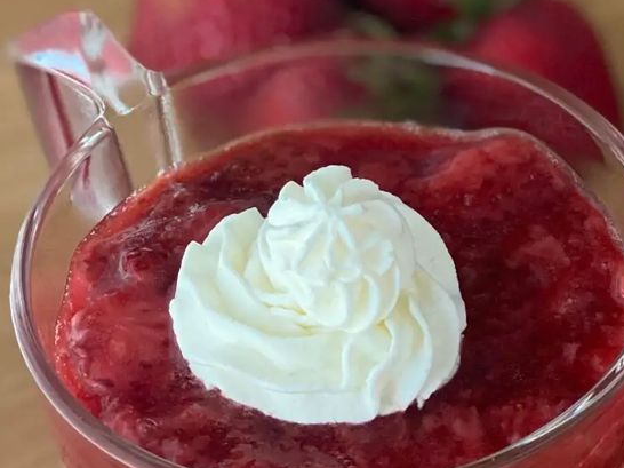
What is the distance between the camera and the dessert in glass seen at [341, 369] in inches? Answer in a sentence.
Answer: The depth of the dessert in glass seen at [341, 369] is 11.2 in.
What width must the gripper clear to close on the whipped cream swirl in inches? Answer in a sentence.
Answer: The true width of the whipped cream swirl is 1.4 in.
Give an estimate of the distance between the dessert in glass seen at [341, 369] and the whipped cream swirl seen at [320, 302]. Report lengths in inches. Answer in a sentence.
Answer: Going straight from the dessert in glass seen at [341, 369] to the whipped cream swirl seen at [320, 302] covers 0.3 in.
